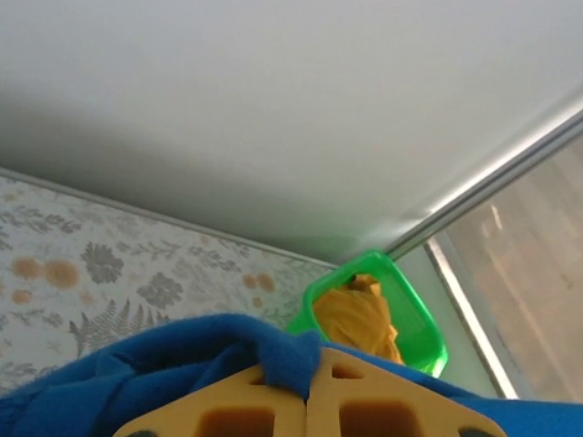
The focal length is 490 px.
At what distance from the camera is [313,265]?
1006 mm

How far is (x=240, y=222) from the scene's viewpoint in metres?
0.876

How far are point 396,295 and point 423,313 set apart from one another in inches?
2.61

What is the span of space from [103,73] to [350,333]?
554mm

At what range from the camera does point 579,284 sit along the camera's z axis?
2.783ft

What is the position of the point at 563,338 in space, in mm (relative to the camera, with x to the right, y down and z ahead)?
(477, 210, 853)

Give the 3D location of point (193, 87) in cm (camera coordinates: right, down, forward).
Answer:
(-12.5, -16.8, 61.7)

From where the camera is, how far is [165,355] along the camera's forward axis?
0.101m

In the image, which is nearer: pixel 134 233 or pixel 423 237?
pixel 134 233

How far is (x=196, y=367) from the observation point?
0.093 meters

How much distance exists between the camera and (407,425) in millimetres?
72

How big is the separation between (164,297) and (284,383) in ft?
2.101

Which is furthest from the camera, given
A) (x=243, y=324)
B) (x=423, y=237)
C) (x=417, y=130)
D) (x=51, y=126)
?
(x=423, y=237)

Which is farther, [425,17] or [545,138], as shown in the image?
[545,138]

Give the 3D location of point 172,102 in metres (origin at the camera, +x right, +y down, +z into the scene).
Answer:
(-0.154, -0.152, 0.629)

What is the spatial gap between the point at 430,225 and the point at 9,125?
2.529 ft

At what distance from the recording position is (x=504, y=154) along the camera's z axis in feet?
3.069

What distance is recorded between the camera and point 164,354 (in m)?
0.101

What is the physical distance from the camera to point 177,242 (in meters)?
0.768

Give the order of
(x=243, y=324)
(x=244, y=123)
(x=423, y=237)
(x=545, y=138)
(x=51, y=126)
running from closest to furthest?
(x=243, y=324), (x=51, y=126), (x=244, y=123), (x=545, y=138), (x=423, y=237)

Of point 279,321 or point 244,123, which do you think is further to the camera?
point 279,321

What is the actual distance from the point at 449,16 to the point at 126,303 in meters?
0.572

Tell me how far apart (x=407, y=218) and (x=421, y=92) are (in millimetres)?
348
